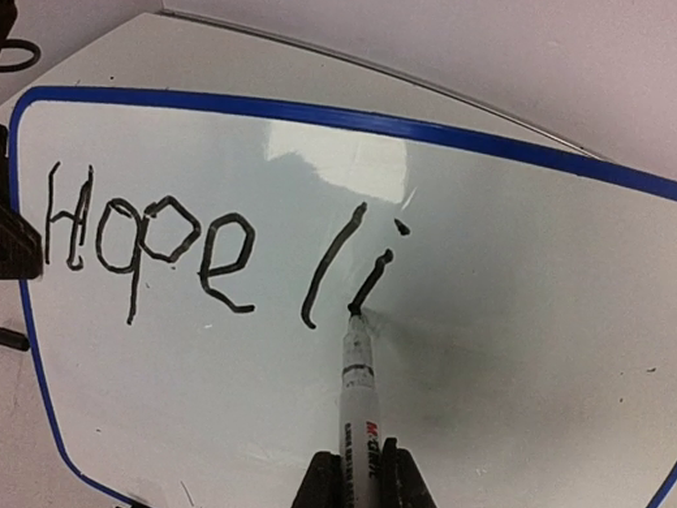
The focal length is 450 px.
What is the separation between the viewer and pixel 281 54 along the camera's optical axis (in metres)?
0.53

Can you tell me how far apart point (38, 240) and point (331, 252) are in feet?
0.43

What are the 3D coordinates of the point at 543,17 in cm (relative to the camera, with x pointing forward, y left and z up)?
(38.9, -21.2, 24.6)

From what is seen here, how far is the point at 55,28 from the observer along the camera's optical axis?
0.50m

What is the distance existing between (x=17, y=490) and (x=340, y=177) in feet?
0.95

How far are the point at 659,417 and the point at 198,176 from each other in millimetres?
194

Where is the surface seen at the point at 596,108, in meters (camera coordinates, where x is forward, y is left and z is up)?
(0.425, -0.287, 0.162)

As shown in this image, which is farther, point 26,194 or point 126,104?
point 26,194

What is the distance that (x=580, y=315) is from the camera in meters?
0.13

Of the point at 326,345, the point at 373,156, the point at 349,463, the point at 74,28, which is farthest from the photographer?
the point at 74,28

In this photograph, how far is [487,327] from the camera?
0.14m

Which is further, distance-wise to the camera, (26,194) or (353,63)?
(353,63)

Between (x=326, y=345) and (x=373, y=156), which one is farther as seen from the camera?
(x=326, y=345)

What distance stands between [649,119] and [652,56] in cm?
7.5

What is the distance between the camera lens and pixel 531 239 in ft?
0.42

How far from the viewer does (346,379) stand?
11.6cm

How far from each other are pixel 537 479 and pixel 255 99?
176 mm

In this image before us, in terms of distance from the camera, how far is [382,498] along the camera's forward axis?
7.5 cm

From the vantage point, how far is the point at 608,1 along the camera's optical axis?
1.102ft

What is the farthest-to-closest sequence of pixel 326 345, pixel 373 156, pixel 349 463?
pixel 326 345 > pixel 373 156 > pixel 349 463

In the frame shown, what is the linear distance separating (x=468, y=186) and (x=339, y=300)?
0.178 ft

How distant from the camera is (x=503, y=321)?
0.448 ft

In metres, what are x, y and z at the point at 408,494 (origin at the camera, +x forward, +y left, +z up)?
(0.071, -0.012, -0.043)
